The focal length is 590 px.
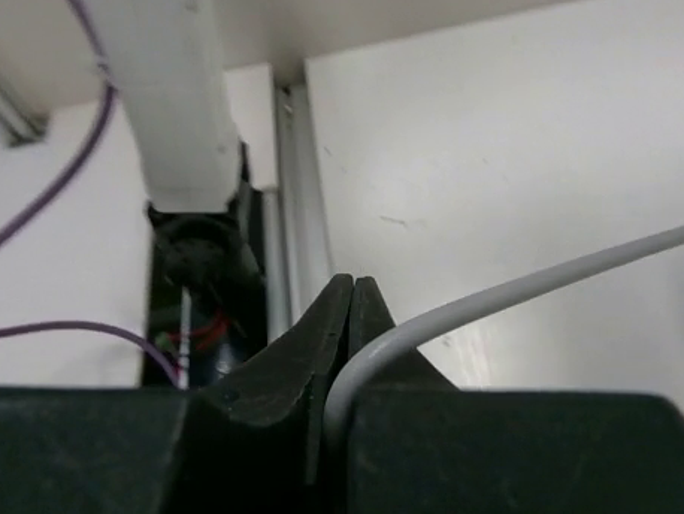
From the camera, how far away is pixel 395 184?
0.563m

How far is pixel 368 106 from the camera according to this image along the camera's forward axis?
628mm

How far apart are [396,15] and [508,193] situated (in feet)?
0.873

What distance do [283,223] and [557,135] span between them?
282 mm

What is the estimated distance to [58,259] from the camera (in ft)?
1.950

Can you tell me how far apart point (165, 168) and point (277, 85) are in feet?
1.246

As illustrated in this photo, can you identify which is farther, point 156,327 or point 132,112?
point 156,327

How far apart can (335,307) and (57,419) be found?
0.085 metres

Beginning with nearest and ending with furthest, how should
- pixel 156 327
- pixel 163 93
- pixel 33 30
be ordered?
pixel 163 93
pixel 156 327
pixel 33 30

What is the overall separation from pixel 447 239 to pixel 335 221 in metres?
0.107

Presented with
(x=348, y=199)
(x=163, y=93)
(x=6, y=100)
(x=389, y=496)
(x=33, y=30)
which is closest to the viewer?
(x=389, y=496)

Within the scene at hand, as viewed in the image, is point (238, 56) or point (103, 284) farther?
point (238, 56)

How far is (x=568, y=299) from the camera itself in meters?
0.465

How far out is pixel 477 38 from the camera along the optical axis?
0.654m

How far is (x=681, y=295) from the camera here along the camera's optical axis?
1.469ft

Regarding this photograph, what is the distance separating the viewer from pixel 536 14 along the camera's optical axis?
0.656m

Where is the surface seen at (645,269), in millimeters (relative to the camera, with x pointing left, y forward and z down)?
(-248, 466, 11)

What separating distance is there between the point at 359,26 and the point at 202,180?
37.5 cm

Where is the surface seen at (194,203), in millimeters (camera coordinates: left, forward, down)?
(96, 390, -35)

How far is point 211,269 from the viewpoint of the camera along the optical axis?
44.3cm

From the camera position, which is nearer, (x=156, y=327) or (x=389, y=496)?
(x=389, y=496)

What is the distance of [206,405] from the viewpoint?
3.8cm

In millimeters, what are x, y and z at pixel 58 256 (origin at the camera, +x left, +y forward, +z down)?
(280, 595, -2)
